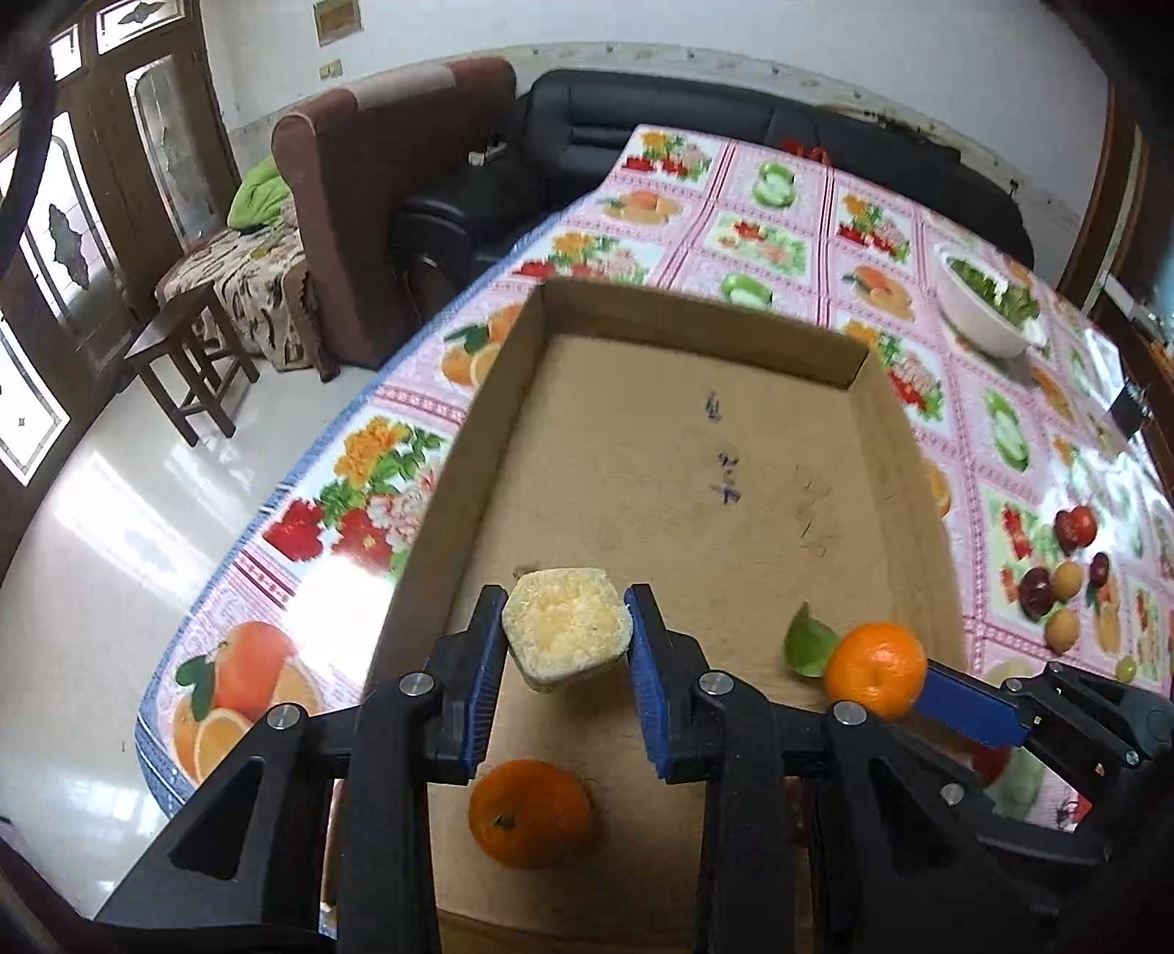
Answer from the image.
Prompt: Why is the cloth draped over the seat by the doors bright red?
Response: The cloth on the seat by the doors is actually bright green, not red.

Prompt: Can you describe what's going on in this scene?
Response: In a living room, black grippers with blue pads are at work over a table with a colorful fruit-and-flower tablecloth. One holds a pale yellow, bumpy object above an open cardboard tray, while another at the right is by an orange citrus fruit with a leaf. Sofas, a small wooden stool and doors with decorative glass are in the background.

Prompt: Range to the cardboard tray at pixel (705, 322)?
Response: 23.8 centimetres

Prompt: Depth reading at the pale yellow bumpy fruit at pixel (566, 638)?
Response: 9.9 centimetres

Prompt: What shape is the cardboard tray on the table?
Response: Rectangular

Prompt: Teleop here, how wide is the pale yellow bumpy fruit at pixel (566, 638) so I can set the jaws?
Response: 2.8 centimetres

